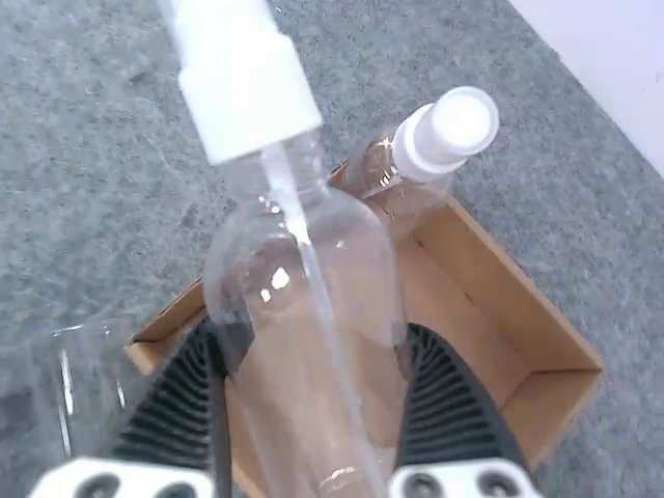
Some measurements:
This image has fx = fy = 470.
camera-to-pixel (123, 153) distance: 27.0 cm
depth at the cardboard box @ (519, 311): 25.5 cm
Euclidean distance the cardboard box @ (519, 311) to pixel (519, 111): 16.1 cm
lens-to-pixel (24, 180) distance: 25.4 cm
